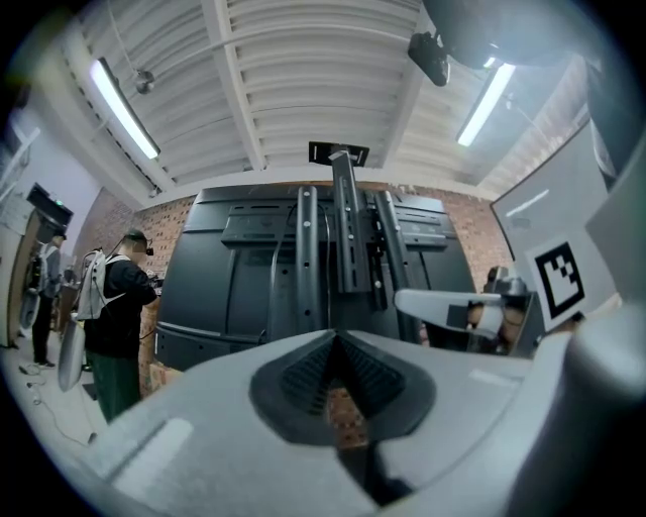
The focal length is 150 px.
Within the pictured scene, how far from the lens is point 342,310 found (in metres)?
0.34

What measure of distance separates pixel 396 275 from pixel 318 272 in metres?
0.16

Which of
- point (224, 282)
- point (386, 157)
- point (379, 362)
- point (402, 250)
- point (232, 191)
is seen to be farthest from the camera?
point (386, 157)

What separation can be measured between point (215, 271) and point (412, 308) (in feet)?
1.49

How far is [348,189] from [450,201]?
5.840 ft

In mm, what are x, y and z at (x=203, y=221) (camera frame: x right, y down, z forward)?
(-417, -121, 429)

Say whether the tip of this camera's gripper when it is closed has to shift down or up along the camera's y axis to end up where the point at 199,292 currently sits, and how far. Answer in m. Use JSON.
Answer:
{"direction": "down", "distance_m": 0.042}

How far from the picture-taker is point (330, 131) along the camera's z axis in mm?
1271

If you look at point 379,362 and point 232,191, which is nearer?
point 379,362

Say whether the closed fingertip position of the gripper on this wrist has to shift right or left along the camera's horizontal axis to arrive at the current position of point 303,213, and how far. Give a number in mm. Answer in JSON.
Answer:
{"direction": "left", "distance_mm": 58}

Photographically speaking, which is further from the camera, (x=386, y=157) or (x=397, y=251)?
(x=386, y=157)

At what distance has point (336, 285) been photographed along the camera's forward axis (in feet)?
1.17

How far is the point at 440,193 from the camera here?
1.47 meters

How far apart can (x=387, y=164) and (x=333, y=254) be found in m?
1.67

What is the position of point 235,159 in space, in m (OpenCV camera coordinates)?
(-1.032, -1.120, 1.412)

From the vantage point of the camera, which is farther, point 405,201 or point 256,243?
point 405,201

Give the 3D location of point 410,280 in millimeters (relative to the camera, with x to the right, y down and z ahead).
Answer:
(170, 47, 285)

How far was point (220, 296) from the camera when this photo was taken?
0.34m

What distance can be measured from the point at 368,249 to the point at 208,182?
2014mm

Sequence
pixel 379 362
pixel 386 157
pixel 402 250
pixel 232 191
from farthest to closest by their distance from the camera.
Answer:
pixel 386 157 → pixel 232 191 → pixel 402 250 → pixel 379 362

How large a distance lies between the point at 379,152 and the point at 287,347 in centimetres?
198.7

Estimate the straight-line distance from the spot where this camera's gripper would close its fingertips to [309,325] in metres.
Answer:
0.14

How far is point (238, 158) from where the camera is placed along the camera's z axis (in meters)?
1.41

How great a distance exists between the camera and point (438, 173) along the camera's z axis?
1658 mm

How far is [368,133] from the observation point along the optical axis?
50.83 inches

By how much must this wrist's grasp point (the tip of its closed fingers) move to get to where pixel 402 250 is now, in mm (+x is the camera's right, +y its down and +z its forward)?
(157, -67, 201)

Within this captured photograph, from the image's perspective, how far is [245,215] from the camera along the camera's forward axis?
35.5 cm
